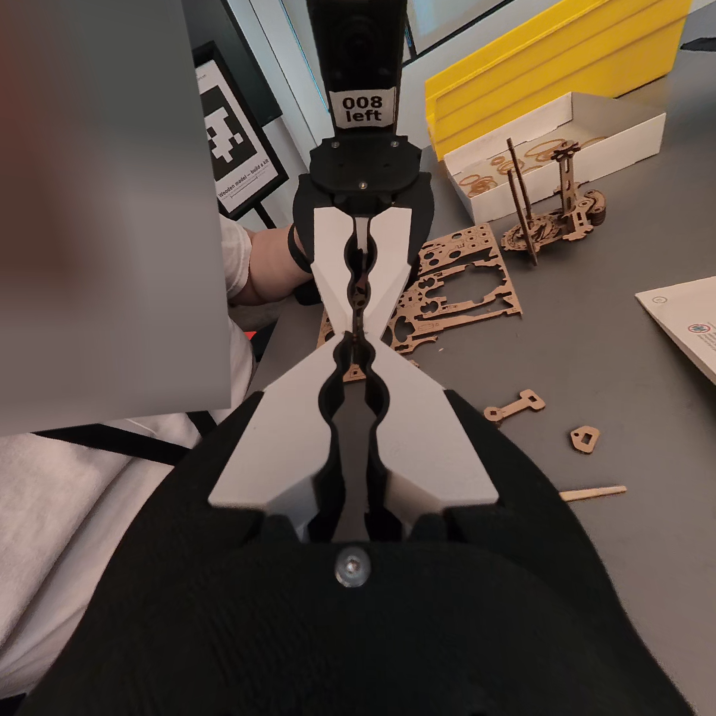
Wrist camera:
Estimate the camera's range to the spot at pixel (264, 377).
approximately 32.8cm

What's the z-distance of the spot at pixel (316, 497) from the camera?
approximately 7.1cm

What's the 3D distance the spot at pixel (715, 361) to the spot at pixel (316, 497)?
approximately 20.0cm

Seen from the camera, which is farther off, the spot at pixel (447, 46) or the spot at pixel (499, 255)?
the spot at pixel (447, 46)

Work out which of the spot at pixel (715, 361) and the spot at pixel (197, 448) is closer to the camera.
the spot at pixel (197, 448)

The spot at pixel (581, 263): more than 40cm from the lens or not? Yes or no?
no

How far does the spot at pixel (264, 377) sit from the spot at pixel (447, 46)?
approximately 283.2cm

